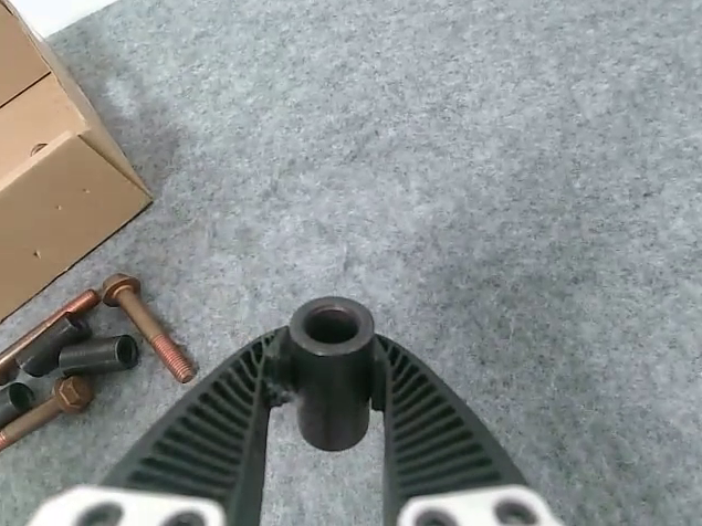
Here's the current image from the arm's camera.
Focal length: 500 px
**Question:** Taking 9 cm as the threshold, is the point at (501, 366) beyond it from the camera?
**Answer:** Yes.

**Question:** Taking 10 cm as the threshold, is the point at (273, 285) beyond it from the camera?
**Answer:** Yes.

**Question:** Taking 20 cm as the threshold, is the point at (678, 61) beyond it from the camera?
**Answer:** Yes.

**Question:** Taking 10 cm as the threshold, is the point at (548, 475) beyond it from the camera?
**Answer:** Yes.

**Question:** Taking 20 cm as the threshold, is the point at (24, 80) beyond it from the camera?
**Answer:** Yes.

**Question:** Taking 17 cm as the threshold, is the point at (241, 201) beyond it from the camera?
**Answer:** Yes.

